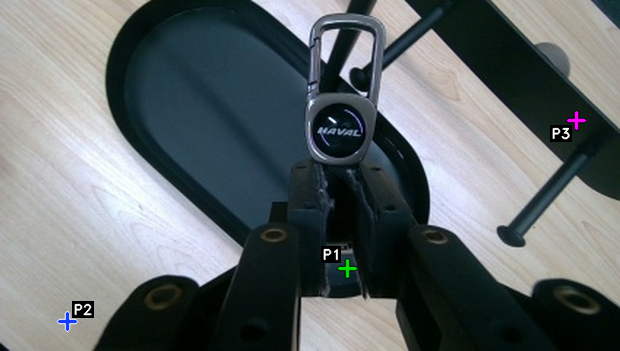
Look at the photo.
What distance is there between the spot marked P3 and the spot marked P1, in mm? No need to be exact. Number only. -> 212
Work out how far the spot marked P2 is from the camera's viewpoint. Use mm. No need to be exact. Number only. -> 263
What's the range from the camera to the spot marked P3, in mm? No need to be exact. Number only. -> 99
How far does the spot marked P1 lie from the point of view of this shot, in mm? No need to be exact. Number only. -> 279
